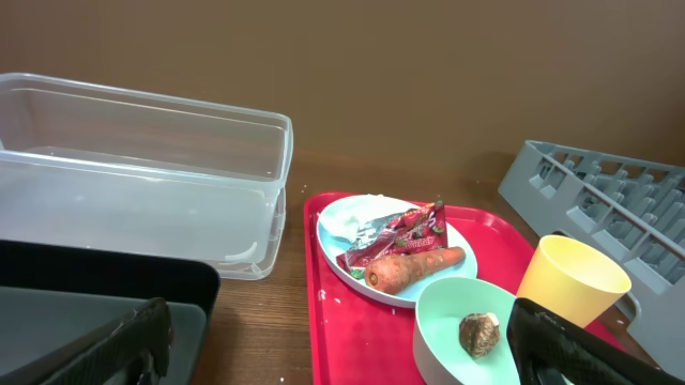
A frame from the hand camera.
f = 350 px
Operator: If the red snack wrapper were slid to the small brown food scrap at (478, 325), which way would it move in the image, down or up?
a: down b: up
Robot: a
Operator: Does moving the plate at (383, 204) to where the small brown food scrap is mean moving it farther from the camera or closer to the camera?
a: farther b: closer
Robot: b
Operator: Is the small brown food scrap thinner than 2 centimetres in width?
a: No b: Yes
Robot: a
Operator: The carrot stays where it is. Does the plate at (383, 204) need to move up or down in the image to get there?
a: up b: down
Robot: b
